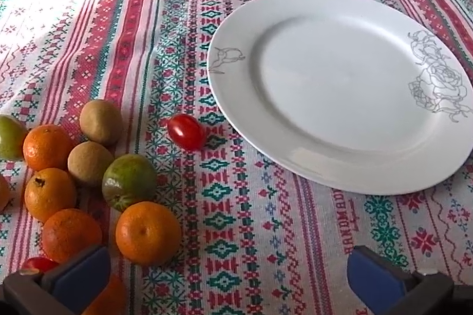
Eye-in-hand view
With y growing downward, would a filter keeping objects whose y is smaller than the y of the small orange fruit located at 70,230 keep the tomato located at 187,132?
yes
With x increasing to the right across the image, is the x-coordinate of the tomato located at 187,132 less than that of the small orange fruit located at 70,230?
no
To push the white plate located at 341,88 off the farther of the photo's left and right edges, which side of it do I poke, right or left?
right
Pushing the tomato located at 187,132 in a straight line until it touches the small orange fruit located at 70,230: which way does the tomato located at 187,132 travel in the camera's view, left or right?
left
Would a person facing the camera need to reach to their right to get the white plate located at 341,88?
no
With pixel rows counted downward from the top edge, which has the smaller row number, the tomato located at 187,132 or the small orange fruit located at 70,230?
the tomato
